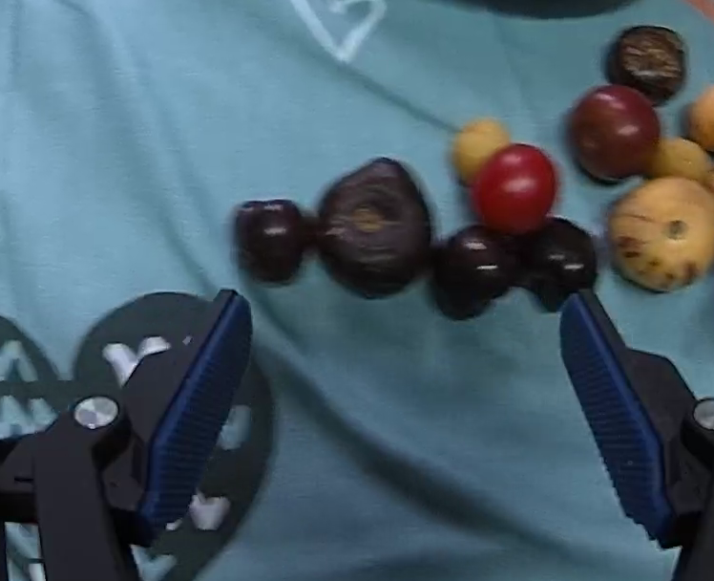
Of the spot at x=46, y=372 and the spot at x=224, y=71, which one is farther from the camera?

The spot at x=224, y=71

How far does the spot at x=236, y=349 lie from the point of view of this shot?

Roughly 115 mm

What's the 3D distance the spot at x=368, y=52 to the spot at x=236, y=349?

Roughly 166 mm

Tell me the distance from the viewpoint to the spot at x=378, y=42.

Roughly 236 mm

what is distance of the spot at x=278, y=96 to the camera

Roughly 229 mm

From the camera, how far is the spot at x=368, y=52?

Roughly 234 mm

So how far away from us is the spot at x=705, y=185 in this picture?

Roughly 218 mm

Measure the spot at x=705, y=185 to the spot at x=278, y=96, straight line.

Roughly 187 mm

